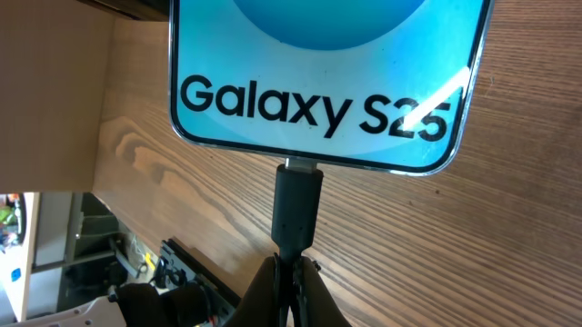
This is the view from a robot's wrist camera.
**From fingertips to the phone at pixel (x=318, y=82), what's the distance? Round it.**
about 0.06 m

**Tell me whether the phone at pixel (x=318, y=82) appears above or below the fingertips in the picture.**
above

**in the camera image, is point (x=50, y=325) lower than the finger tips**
yes

